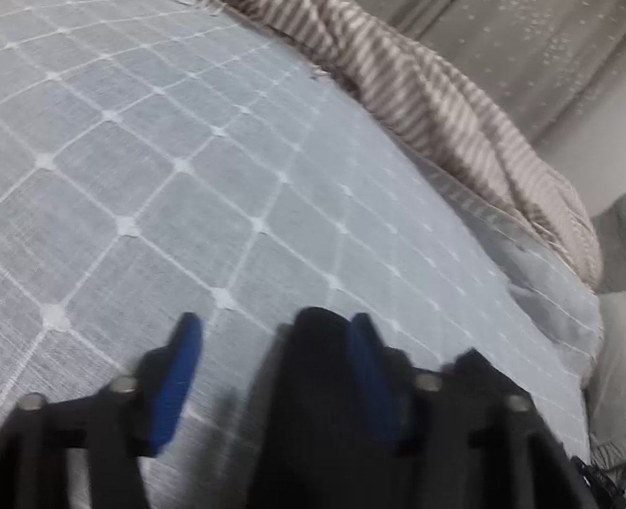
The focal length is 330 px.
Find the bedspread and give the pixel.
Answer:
(102, 159)

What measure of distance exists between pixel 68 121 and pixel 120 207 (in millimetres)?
85

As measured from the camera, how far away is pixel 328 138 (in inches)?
15.42

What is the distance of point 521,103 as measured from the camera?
163.3 cm

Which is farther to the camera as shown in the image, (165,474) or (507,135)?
(507,135)

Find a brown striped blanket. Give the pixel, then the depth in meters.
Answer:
[422,79], 0.518 meters

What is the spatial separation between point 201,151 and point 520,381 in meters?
0.543

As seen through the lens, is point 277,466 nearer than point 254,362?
Yes

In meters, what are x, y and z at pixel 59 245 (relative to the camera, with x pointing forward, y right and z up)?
(0.128, -0.126, 0.003)

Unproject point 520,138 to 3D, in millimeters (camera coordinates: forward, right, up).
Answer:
(586, 467, 245)

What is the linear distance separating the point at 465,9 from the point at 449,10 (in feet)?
0.337

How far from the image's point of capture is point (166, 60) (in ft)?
0.896

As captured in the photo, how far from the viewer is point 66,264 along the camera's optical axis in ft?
0.416

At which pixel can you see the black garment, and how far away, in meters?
(315,383), 0.163 meters

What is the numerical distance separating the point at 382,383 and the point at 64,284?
14.2 centimetres

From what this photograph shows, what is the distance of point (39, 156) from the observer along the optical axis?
0.456 ft

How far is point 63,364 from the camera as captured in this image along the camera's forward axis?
10.5 cm

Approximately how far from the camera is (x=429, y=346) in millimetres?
296

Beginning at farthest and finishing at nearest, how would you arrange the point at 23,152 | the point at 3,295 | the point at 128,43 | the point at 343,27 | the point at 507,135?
the point at 507,135
the point at 343,27
the point at 128,43
the point at 23,152
the point at 3,295

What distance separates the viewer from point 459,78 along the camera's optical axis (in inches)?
21.80
